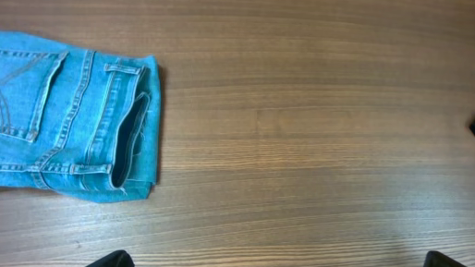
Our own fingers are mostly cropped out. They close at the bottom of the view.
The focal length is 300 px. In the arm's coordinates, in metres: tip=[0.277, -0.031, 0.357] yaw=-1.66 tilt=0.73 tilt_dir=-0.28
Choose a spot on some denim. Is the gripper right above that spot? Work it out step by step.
Denim: pixel (72, 95)
Where the gripper would land: (236, 244)
Gap right in the image ~ -0.236 m
Gap up in the image ~ 0.195 m
Image right, in the arm's axes = (cos(yaw), sin(yaw)) = (cos(-1.66), sin(-1.66)) = (-0.089, -0.996)
Image up, in the arm's axes = (-sin(yaw), cos(yaw)) = (0.996, -0.089)
Move = gap right * image right + gap up * image up = -0.236 * (-0.089, -0.996) + 0.195 * (0.996, -0.089) = (0.215, 0.218) m
Goal = tip + move = (0.277, -0.031) + (0.215, 0.218) = (0.492, 0.187) m
Length of the move = sqrt(0.215**2 + 0.218**2) = 0.306 m
Lined up (within 0.02 m)? 0.306 >= 0.02, so no
